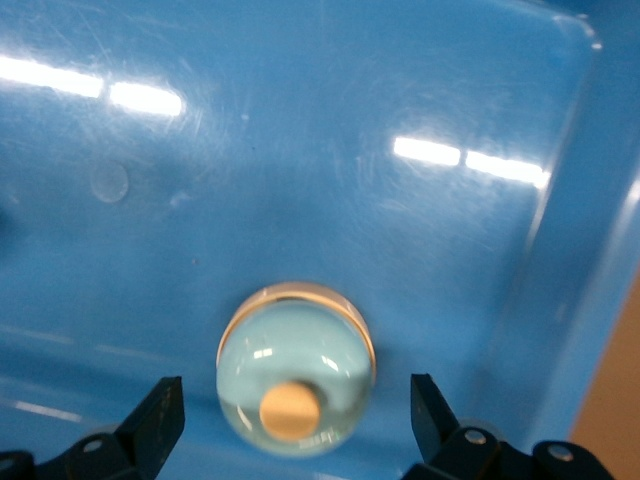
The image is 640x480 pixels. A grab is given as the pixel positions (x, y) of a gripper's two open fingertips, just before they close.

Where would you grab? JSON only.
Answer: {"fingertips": [[193, 338], [397, 370]]}

